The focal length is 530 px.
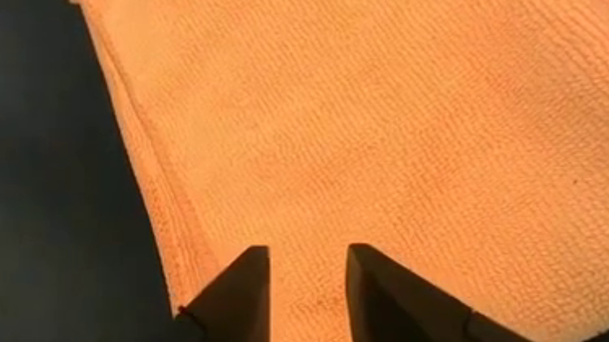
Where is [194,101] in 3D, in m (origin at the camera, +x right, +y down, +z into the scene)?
(-0.041, -0.026, 0.194)

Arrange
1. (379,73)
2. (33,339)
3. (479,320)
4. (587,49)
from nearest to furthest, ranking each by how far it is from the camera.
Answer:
(479,320) → (587,49) → (379,73) → (33,339)

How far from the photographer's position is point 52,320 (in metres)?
0.20

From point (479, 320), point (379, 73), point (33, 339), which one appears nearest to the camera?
point (479, 320)

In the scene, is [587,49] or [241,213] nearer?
[587,49]

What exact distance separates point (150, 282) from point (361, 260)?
12.1cm

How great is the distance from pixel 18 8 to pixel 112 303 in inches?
6.13

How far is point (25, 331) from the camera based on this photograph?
20.7 cm

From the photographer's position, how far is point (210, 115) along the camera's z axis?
0.18 m

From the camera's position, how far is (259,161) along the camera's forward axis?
0.17m

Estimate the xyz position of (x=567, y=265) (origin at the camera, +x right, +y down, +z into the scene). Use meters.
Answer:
(0.062, 0.022, 0.130)

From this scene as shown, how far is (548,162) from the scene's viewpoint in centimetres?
13.6

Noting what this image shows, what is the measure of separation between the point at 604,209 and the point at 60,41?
0.724ft

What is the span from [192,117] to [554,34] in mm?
117

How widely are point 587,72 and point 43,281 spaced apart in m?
0.20

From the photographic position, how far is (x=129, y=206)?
0.20 metres

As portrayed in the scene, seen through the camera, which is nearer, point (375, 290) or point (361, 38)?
point (375, 290)

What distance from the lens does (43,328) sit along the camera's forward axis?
204 millimetres

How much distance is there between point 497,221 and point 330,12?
0.08m

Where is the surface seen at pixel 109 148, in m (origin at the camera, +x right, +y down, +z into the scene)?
(-0.081, -0.009, 0.212)

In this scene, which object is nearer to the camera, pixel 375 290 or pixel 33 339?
pixel 375 290

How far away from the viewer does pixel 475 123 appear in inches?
5.77

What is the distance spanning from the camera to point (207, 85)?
0.627ft
